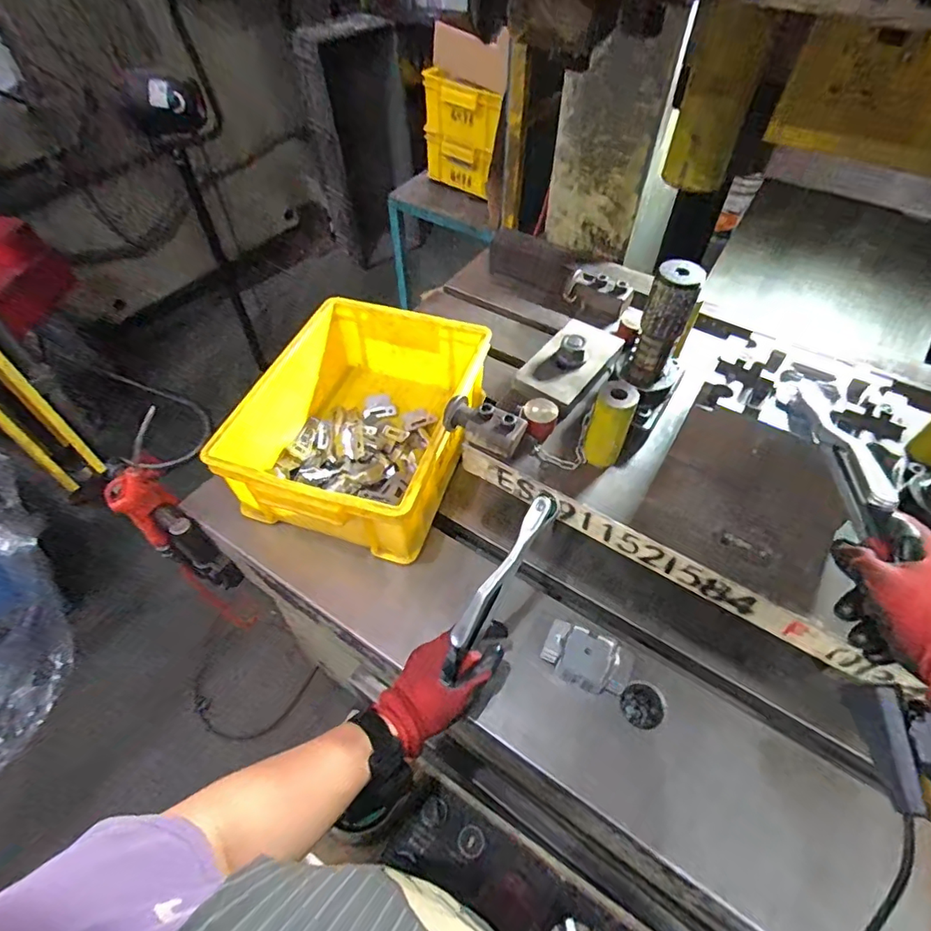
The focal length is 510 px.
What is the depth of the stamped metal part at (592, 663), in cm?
55.4
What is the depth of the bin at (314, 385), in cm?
70.0
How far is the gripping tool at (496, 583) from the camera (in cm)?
50.2
